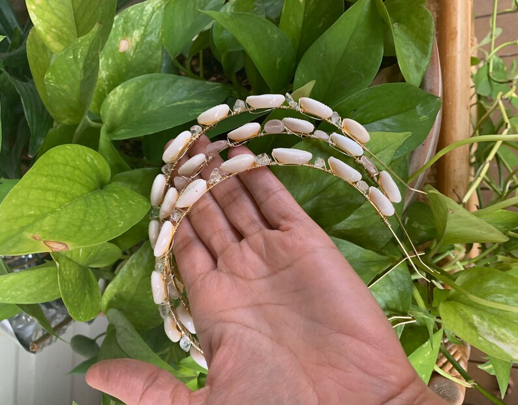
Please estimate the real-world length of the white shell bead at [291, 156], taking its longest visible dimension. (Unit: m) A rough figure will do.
0.02m
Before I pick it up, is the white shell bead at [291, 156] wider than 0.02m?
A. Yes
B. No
B.
